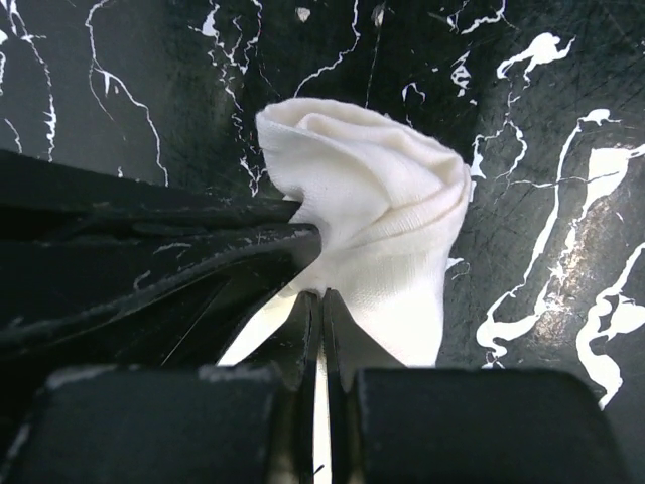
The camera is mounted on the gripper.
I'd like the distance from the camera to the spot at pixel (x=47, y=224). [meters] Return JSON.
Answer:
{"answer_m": 0.068}
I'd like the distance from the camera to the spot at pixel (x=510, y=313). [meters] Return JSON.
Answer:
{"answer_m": 0.167}
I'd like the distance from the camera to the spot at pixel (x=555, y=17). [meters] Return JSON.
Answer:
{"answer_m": 0.126}
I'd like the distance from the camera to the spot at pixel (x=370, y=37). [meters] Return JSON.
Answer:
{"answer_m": 0.139}
